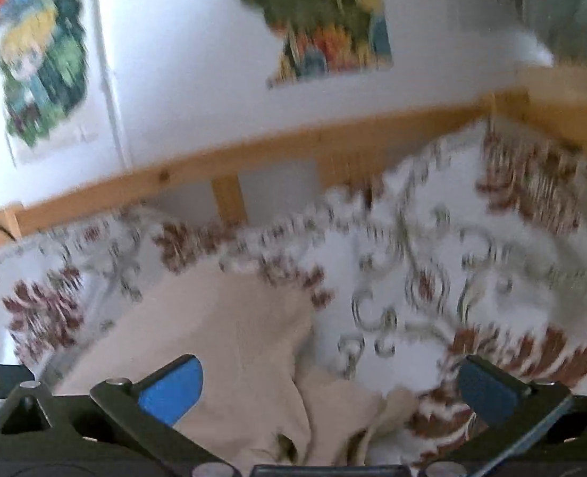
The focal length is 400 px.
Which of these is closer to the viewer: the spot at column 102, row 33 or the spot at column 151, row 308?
the spot at column 151, row 308
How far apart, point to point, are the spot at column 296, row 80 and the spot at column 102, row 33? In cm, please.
roughly 42.5 cm
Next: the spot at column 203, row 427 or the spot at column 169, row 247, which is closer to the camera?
the spot at column 203, row 427
